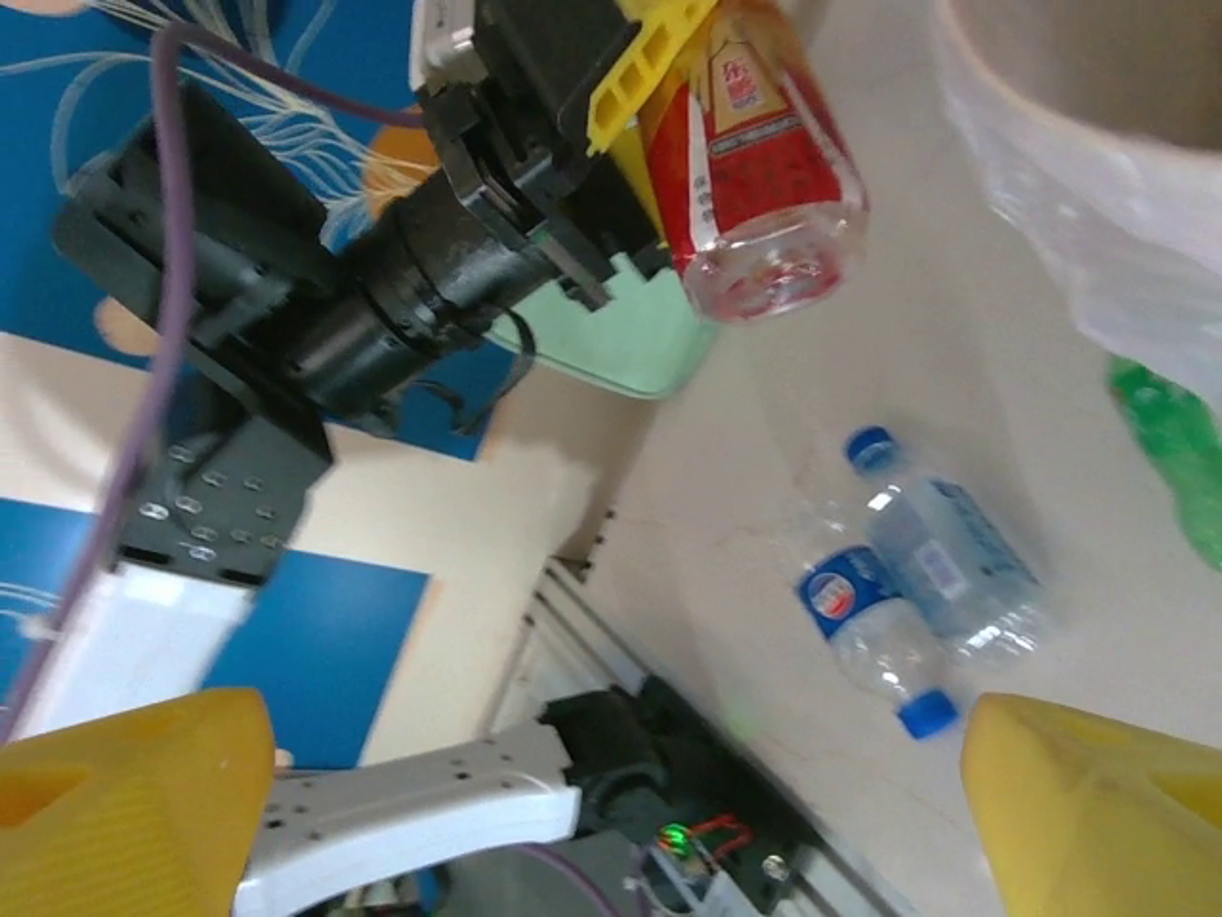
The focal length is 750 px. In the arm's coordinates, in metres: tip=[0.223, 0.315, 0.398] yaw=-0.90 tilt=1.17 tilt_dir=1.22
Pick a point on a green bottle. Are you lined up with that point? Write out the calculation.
Green bottle: pixel (1173, 428)
Spot straight below the gripper: right of the image
Offset right in the image: about 0.003 m
Offset up in the image: about 0.149 m
Image right, in the arm's axes = (cos(yaw), sin(yaw)) = (cos(-0.90), sin(-0.90)) = (0.622, -0.783)
Image up, in the arm's axes = (-sin(yaw), cos(yaw)) = (0.783, 0.622)
Move = offset right * image right + offset up * image up = 0.003 * (0.622, -0.783) + 0.149 * (0.783, 0.622) = (0.119, 0.090) m
New position = tip + move = (0.223, 0.315) + (0.119, 0.090) = (0.342, 0.405) m
Distance to move = sqrt(0.119^2 + 0.090^2) = 0.149 m
Lined up (within 0.02 m)? 0.149 >= 0.02, so no
